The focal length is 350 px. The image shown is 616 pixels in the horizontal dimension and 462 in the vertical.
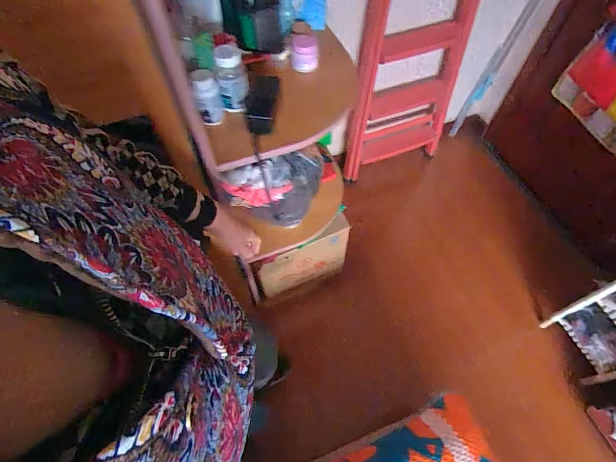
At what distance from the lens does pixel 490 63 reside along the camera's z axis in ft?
5.49

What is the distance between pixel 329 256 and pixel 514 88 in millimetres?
1286

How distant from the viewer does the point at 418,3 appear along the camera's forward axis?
1257 mm

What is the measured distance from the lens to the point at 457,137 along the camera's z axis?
2.01m

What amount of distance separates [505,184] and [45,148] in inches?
82.22

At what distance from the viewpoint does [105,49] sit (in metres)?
0.47

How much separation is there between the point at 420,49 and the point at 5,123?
1416mm

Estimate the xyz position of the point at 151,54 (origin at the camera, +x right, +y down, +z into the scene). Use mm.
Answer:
(-212, -239, 475)

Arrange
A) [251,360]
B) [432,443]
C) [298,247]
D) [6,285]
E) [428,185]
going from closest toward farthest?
1. [6,285]
2. [251,360]
3. [432,443]
4. [298,247]
5. [428,185]

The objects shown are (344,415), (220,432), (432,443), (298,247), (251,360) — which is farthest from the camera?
(344,415)

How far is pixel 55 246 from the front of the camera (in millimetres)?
146

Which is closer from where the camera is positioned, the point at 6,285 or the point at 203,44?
the point at 6,285

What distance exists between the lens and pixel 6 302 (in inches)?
6.43

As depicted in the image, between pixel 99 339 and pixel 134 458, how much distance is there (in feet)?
0.25

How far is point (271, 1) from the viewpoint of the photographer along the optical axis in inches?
31.98

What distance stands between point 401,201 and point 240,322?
75.50 inches

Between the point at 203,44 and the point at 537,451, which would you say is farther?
the point at 537,451

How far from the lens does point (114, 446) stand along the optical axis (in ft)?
0.43

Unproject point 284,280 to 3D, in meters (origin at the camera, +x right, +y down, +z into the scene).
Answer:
(-0.084, 0.180, 1.273)

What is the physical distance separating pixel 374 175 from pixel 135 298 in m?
1.97

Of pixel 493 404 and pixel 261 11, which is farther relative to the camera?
pixel 493 404

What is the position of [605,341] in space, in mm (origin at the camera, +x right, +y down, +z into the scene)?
(977, 364, 1155)

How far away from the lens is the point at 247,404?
12.00 inches
